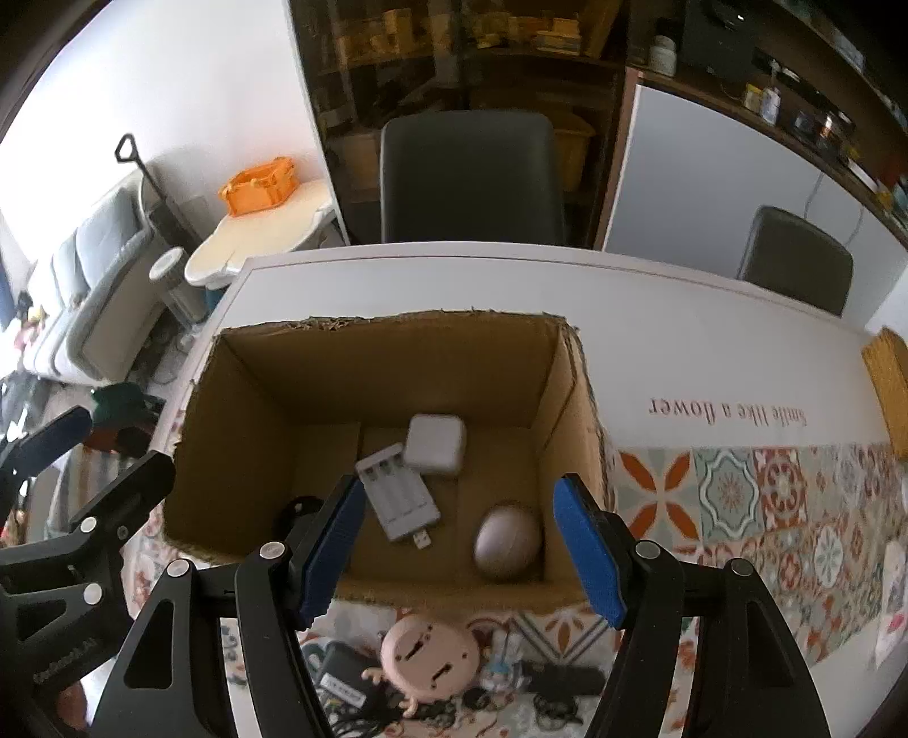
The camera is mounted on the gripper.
### Give me the width of the white power adapter seen at [436, 439], please. Give it in centimetres. Tell me briefly.
Probably around 5 cm.

### Distance from the white power adapter seen at [436, 439] to the box seen at [288, 403]? Give it in centimetres. Tell me briefly.
Around 13 cm.

### hey which is further back, the white power adapter seen at [436, 439] or the round beige toy seen at [509, 539]
Tell me briefly.
the white power adapter

### What depth does the camera see the box seen at [288, 403] at? Give it in centimetres. Answer in a sentence.
Its depth is about 28 cm.

